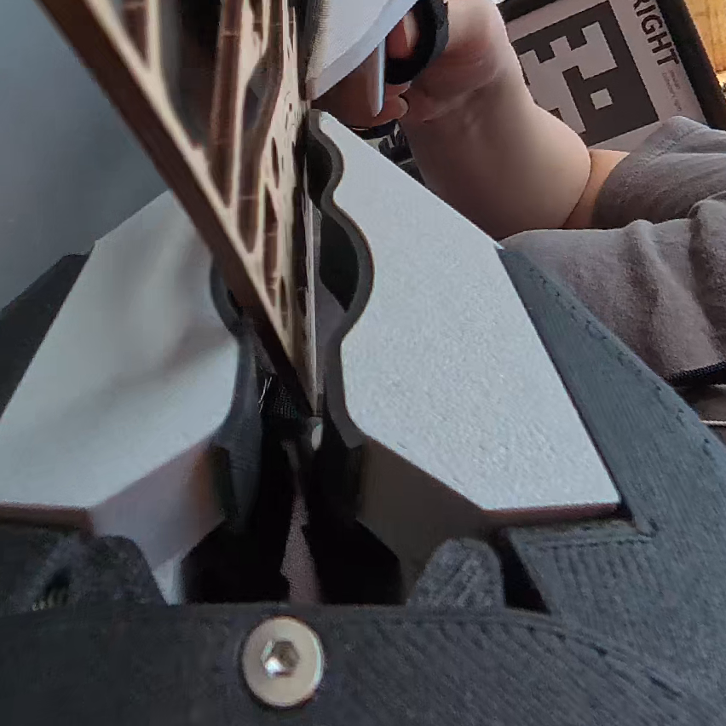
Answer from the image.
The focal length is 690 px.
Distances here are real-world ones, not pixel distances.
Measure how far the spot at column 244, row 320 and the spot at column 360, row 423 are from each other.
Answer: 0.8 in
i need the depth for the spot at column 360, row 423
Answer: 3.0 in
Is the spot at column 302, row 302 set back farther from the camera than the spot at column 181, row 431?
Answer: Yes
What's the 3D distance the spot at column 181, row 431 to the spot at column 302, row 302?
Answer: 1.5 in
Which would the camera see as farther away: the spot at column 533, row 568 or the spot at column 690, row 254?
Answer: The spot at column 690, row 254
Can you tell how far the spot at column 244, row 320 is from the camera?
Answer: 3.4 in
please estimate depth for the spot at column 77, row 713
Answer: 2.1 in
